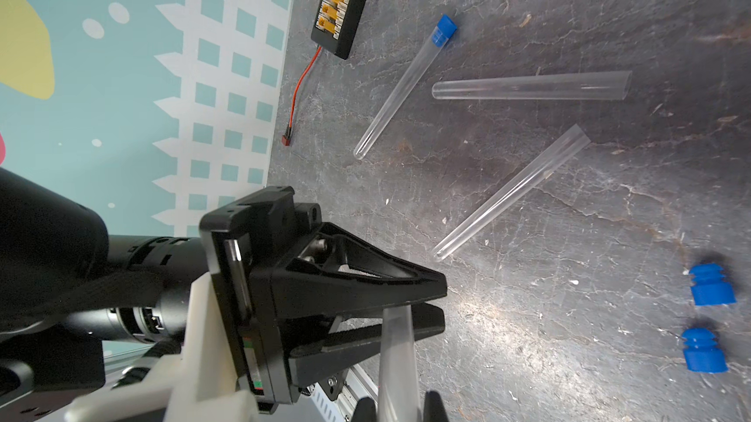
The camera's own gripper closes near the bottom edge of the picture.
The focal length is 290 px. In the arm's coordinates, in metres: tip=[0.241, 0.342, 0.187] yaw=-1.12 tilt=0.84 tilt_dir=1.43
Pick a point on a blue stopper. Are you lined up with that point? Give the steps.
Blue stopper: pixel (445, 29)
Spot straight below the gripper: (393, 421)
Error right in the image: about -0.087 m (measured in the arm's xy plane; from this camera angle, the point appears right of the landing spot)
Error up in the image: about 0.232 m
Image right, in the arm's axes = (cos(yaw), sin(yaw)) = (cos(-1.12), sin(-1.12)) = (0.436, -0.900)
Image up, in the arm's axes = (-sin(yaw), cos(yaw)) = (0.900, 0.436)
Move = error right * image right + error up * image up = -0.087 * (0.436, -0.900) + 0.232 * (0.900, 0.436) = (0.171, 0.179) m
Target = tip + move = (0.241, 0.342) + (0.171, 0.179) = (0.412, 0.521) m
Distance to move = sqrt(0.171^2 + 0.179^2) = 0.248 m
Lined up (within 0.02 m)? 0.248 >= 0.02, so no
